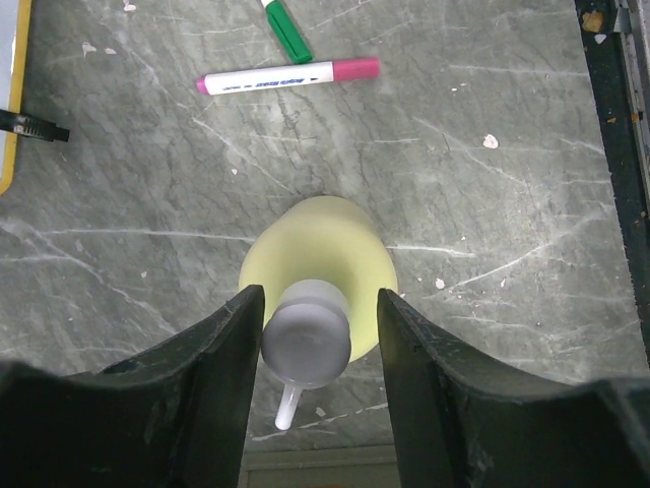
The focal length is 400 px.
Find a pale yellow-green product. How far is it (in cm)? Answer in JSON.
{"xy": [326, 239], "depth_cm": 16.7}
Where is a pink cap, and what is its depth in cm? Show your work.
Location: (358, 68)
Endpoints: (333, 71), (379, 66)
Apparent size = √((379 − 333)² + (71 − 66)²) = 46 px
Physical size ≈ 3.1 cm
Depth = focal length × physical size ÷ apparent size = 400 × 3.1 ÷ 46 = 27.0 cm
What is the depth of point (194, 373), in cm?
7.7
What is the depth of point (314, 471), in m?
0.33
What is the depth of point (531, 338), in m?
0.30
